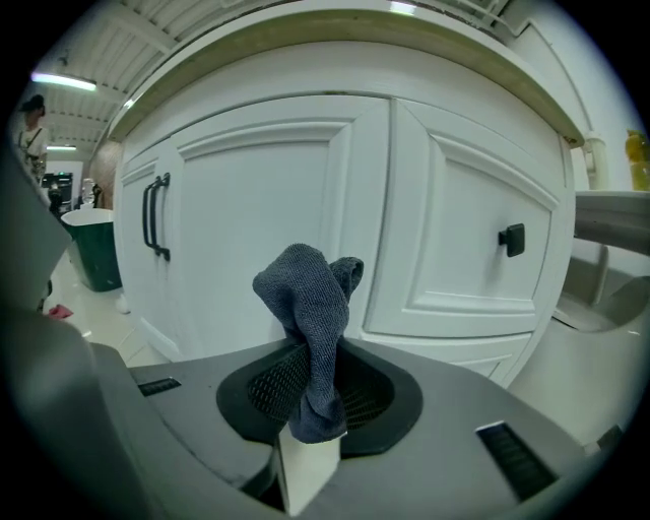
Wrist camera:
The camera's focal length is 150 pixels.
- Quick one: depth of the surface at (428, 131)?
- 9.7 cm
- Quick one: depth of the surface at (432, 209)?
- 11.3 cm
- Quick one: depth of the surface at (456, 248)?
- 11.6 cm
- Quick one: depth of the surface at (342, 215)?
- 12.8 cm
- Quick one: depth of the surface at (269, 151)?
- 12.5 cm
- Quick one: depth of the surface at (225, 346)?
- 19.6 cm
